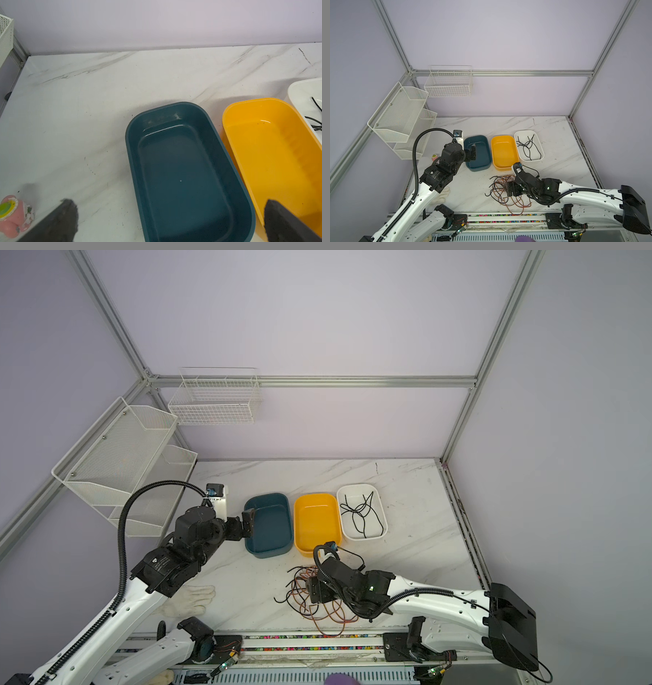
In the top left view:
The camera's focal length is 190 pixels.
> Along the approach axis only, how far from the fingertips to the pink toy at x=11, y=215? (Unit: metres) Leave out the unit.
0.117
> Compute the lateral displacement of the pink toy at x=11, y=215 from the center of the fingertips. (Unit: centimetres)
left by 23.1
